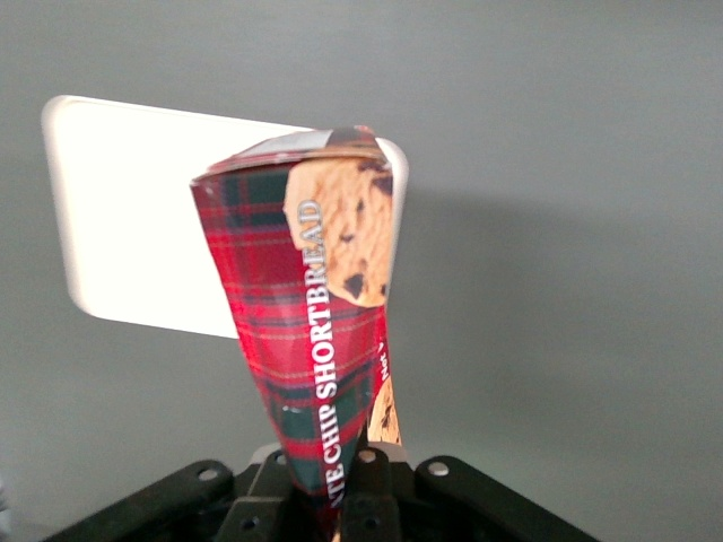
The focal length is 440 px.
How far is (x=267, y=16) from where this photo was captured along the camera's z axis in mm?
379

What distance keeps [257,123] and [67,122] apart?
0.190 metres

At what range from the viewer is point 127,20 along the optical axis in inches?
15.29

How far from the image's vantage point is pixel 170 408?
0.553 metres

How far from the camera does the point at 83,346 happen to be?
1.735 feet

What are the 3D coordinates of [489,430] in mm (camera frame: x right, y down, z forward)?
(153, 188, 533)

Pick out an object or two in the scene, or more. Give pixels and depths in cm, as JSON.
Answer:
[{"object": "tray", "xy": [137, 225], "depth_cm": 46.4}]

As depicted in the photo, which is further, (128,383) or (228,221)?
(128,383)

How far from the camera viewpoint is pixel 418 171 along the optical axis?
16.44 inches

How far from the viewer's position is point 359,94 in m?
0.394

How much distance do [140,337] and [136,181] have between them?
18.8 cm

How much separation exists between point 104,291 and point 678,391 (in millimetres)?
668

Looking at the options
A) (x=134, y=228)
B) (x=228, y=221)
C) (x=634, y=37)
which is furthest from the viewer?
(x=134, y=228)

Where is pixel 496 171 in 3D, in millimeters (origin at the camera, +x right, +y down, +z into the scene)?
(125, -100, 414)

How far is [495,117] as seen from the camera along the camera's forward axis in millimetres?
395

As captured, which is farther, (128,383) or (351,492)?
(128,383)

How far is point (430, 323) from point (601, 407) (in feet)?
0.761

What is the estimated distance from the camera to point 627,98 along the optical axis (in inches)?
15.10
